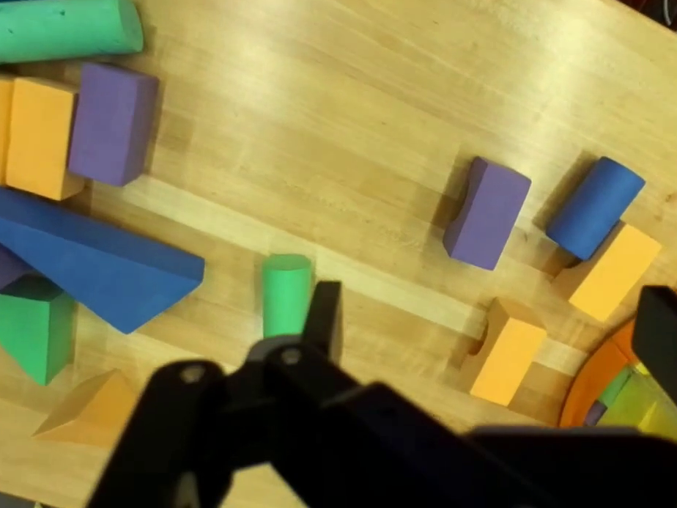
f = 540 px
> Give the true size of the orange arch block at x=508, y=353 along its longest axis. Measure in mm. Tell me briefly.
That's around 85 mm.
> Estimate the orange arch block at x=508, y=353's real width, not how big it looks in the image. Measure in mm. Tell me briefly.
I'd put it at 43 mm.
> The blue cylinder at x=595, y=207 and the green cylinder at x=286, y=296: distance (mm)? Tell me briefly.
The distance is about 244 mm.
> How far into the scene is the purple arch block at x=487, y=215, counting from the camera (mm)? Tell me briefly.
The purple arch block at x=487, y=215 sits about 398 mm away.
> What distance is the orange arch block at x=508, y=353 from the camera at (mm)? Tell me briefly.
The depth is 435 mm.
